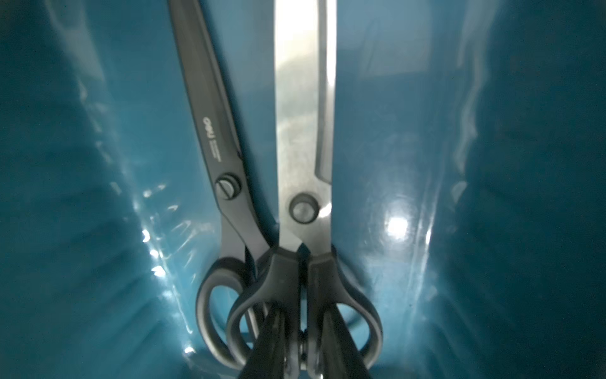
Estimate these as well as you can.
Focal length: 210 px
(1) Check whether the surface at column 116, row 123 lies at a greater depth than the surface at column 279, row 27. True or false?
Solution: true
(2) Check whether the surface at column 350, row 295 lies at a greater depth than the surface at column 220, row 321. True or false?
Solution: false
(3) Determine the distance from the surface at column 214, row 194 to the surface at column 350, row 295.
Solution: It's about 69 mm.
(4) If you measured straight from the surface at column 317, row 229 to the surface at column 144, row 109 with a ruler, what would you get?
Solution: Estimated: 82 mm.
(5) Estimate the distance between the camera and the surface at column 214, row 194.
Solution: About 92 mm from the camera.
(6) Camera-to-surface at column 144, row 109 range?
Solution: Looks like 85 mm.
